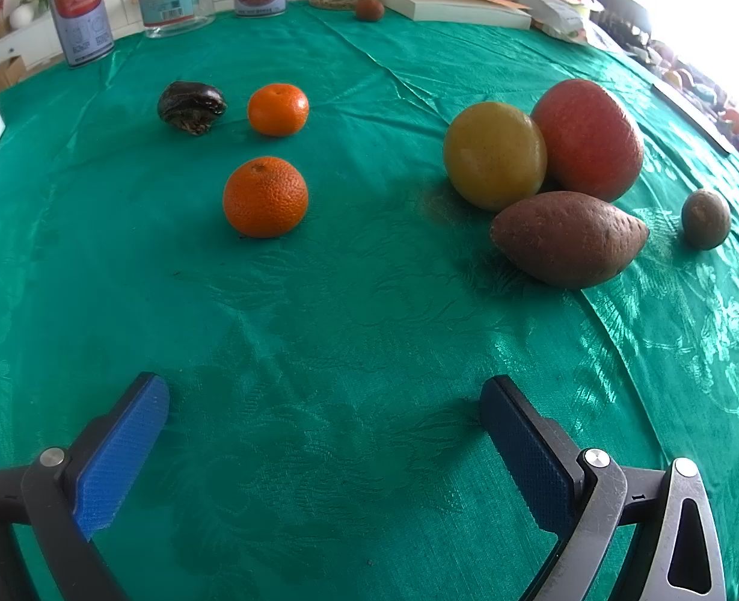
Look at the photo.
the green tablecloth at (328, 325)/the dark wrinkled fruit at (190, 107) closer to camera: The green tablecloth
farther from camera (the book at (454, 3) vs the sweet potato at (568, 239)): The book
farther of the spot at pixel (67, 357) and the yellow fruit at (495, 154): The yellow fruit at (495, 154)
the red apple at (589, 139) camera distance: 13.9 centimeters
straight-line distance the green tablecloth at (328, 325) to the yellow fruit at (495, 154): 9.6 centimeters
